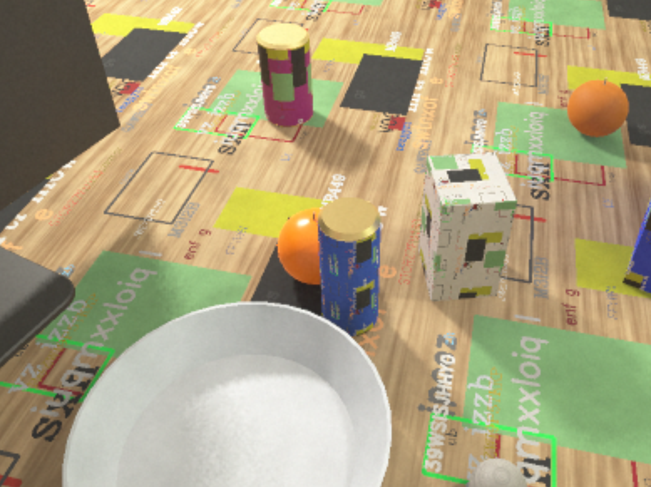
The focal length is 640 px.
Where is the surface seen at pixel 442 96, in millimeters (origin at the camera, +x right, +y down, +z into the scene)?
(170, -213, 901)

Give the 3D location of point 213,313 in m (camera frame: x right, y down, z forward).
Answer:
(-0.098, 0.061, 0.581)

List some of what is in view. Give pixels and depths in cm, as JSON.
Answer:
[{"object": "box", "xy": [464, 225], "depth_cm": 56.1}, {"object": "can", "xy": [350, 263], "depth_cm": 53.2}]

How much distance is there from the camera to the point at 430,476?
20.10 inches

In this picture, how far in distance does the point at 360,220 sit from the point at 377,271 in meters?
0.060

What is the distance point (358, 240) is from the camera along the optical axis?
20.26 inches

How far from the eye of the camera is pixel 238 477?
0.514m

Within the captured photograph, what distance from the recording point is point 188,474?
20.39 inches

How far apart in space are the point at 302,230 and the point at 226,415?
0.178 metres

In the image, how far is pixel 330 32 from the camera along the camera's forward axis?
1.050 m

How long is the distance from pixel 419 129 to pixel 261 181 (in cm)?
22.7

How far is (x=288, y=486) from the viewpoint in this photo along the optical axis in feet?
1.664

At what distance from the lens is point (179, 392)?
0.570 m

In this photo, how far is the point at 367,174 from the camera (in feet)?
2.553
